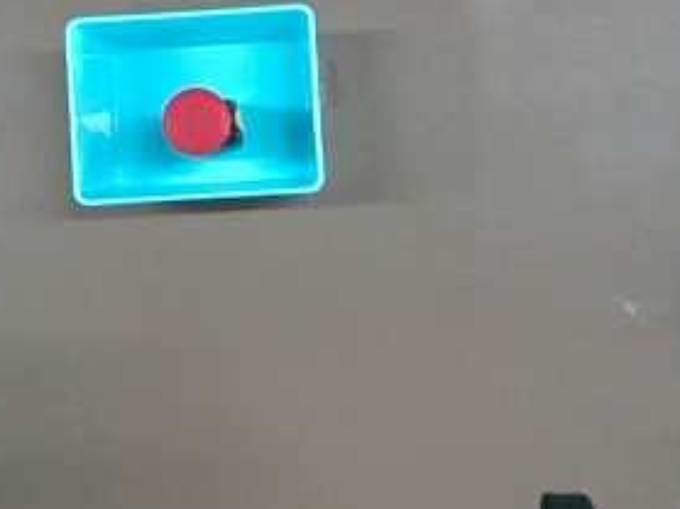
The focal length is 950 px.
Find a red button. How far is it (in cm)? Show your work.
Position in the image: (196, 121)
Endpoints: (162, 122), (233, 122)
Apparent span = 233 - 162 = 71 px
Real span ≈ 4.0 cm
Distance from the camera = focal length × real span / apparent span = 950 × 4.0 / 71 = 53.5 cm
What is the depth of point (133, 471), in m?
0.61
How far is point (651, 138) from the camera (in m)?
0.61
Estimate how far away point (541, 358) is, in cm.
60.5
